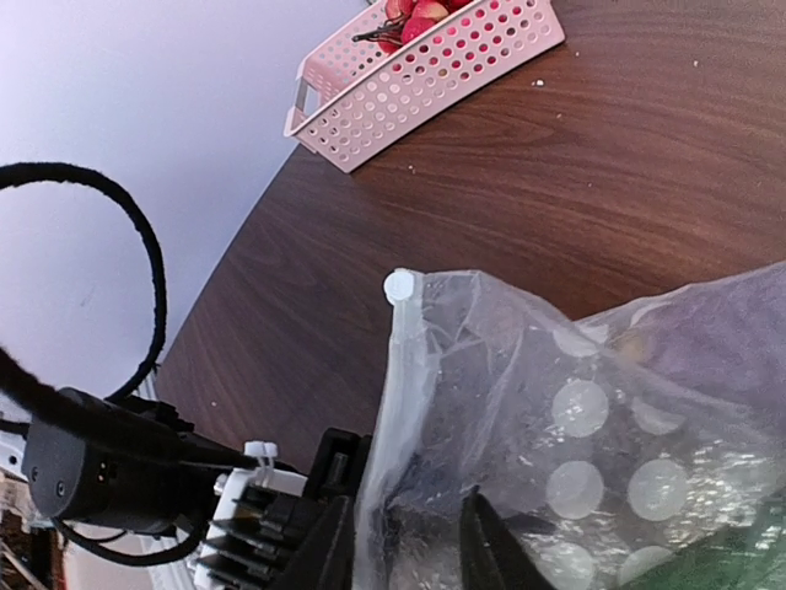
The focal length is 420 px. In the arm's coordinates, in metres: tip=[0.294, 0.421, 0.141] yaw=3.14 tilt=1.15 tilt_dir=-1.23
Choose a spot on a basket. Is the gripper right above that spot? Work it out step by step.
Basket: pixel (418, 92)
Spot straight below the gripper: (551, 520)
Offset right in the picture ≈ -0.032 m
Offset up in the picture ≈ 0.351 m
Picture right, in the arm's axes = (cos(yaw), sin(yaw)) = (cos(3.14), sin(3.14)) = (-1.000, 0.002)
Picture up, in the arm's axes = (-sin(yaw), cos(yaw)) = (-0.002, -1.000)
Move = offset right · picture right + offset up · picture up = -0.032 · (-1.000, 0.002) + 0.351 · (-0.002, -1.000) = (0.031, -0.351) m
Target = tip + move = (0.294, 0.421) + (0.031, -0.351) = (0.325, 0.070) m
Length of the move = √(0.031² + (-0.351)²) = 0.352 m
Lined up (within 0.02 m)? 0.352 ≥ 0.02, so no
